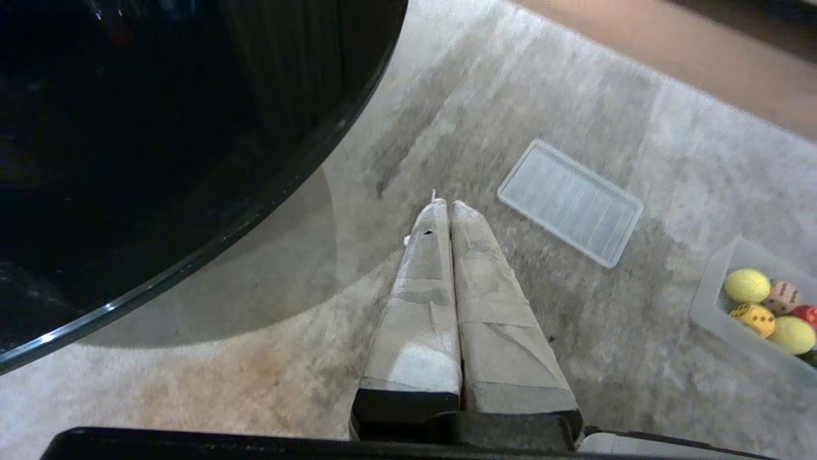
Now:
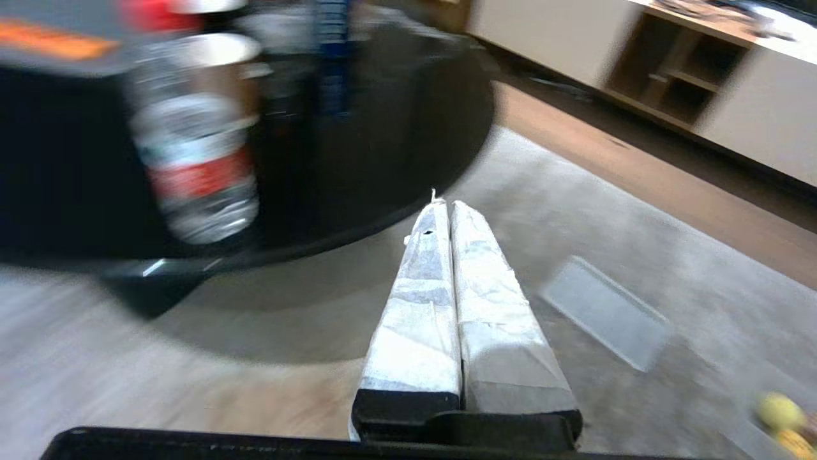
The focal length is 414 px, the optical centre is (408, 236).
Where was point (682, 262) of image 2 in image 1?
[655, 126]
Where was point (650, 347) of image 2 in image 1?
[619, 237]
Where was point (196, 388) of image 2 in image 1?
[115, 388]
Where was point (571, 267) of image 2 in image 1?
[531, 155]
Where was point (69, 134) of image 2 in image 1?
out of view
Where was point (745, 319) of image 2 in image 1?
[720, 183]
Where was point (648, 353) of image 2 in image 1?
[617, 244]
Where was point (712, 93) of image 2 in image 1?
out of view
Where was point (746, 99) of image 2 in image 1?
out of view
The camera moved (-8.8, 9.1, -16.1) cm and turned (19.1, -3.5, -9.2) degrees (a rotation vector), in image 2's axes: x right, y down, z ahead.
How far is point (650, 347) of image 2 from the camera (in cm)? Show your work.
Match in image 1: (619, 237)
Lens distortion: small
With the camera's turn undone = (619, 237) rotated by (-19.1, 3.5, 9.2) degrees = (655, 424)
Shift in y = 424 - 347 = 77 px
Pixels from centre = 424 - 236 = 188 px
Depth = (focal length * move down - pixels from centre * move ahead) / shift = (414 * 9.1 - 188 * (-16.1)) / 77 = (3767.4 - (-3026.8)) / 77 = 6794.2 / 77 = 88.2 cm
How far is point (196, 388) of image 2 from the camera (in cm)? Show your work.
Match in image 1: (115, 388)
Lens distortion: small
With the camera's turn undone = (115, 388) rotated by (-19.1, 3.5, 9.2) degrees = (69, 502)
Shift in x = 69 - 196 = -127 px
Pixels from centre = 69 - 408 = -339 px
Depth = (focal length * move right - pixels from centre * move ahead) / shift = (414 * (-8.8) - (-339) * (-16.1)) / (-127) = (-3643.2 - 5457.9) / (-127) = -9101.1 / (-127) = 71.7 cm
